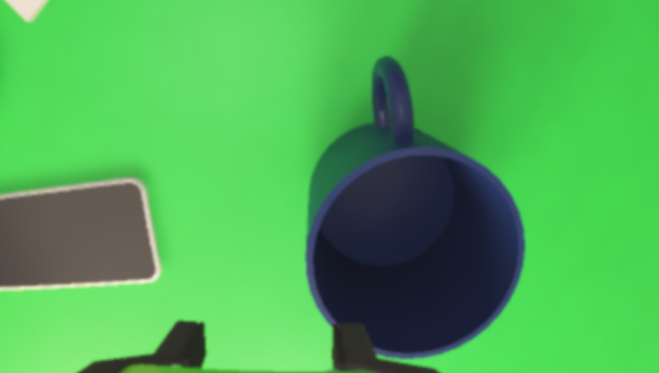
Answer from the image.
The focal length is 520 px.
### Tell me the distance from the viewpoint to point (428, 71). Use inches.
11.9

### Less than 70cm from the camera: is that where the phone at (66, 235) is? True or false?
True

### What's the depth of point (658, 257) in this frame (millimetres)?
332

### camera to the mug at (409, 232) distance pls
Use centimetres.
31.8

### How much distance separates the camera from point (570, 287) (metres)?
0.334

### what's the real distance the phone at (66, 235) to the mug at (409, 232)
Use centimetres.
21.9

